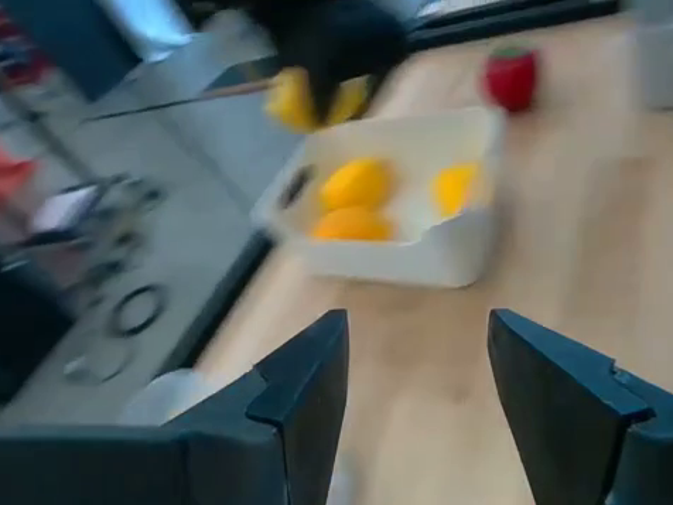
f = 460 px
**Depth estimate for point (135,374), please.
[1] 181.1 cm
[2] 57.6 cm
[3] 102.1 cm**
[1]

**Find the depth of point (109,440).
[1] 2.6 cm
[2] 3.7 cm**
[2]

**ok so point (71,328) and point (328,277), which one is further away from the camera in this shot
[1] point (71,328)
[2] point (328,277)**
[1]

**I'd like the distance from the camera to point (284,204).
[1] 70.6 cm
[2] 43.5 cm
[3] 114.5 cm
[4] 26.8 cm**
[2]

